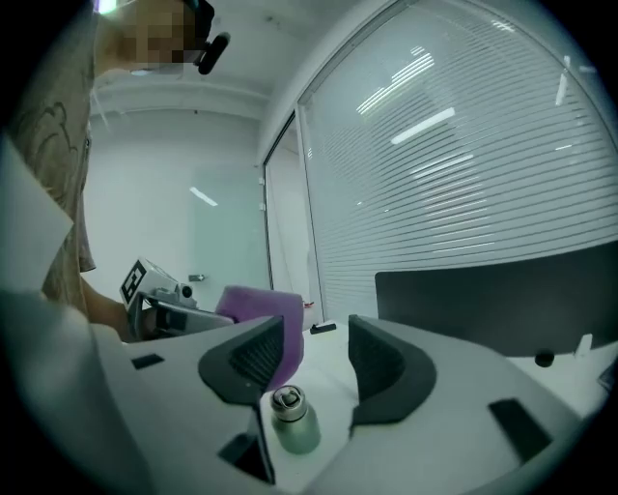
So how far is the point at column 178, row 276 from the point at column 268, row 190?
Options: 3.55 m | 1.47 m | 0.94 m | 2.28 m
1.47 m
So how far is the point at column 266, row 181 from the point at column 248, row 241?
Options: 1.66 m | 1.17 m | 0.83 m
0.83 m
So how far is the point at column 407, row 287 from the point at column 293, row 262?
Options: 1.17 m | 1.81 m
1.81 m
From this vantage point, how far off is the point at column 266, row 181?
Options: 0.81 m | 1.78 m
1.78 m
Which object lies further away from the lens, the point at column 178, row 276 or the point at column 407, row 287?
Options: the point at column 407, row 287 | the point at column 178, row 276
the point at column 178, row 276
i need the depth for the point at column 200, row 160
Options: 2.43 m | 1.40 m | 4.22 m | 0.81 m
1.40 m
What's the front-to-back distance from the point at column 268, row 190 to the point at column 293, row 262, relative to the camera?
Options: 0.61 m | 1.31 m | 2.82 m | 0.28 m
0.28 m
So how far away from us is the point at column 248, row 241 in this picture?
Options: 1.58 m | 13.77 m | 3.26 m | 6.69 m
1.58 m
